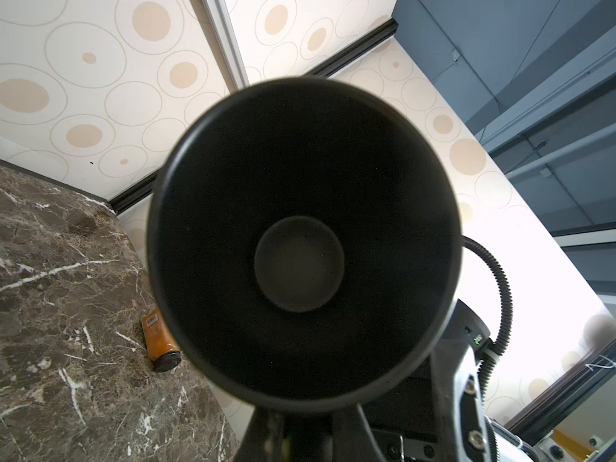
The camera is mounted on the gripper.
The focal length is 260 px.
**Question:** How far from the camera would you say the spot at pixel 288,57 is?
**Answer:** About 65.4 cm

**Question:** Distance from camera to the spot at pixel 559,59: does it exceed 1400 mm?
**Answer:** Yes

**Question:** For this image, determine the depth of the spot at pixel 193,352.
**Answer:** About 6.4 cm

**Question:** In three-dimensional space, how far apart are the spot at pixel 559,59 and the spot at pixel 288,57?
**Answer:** About 258.3 cm

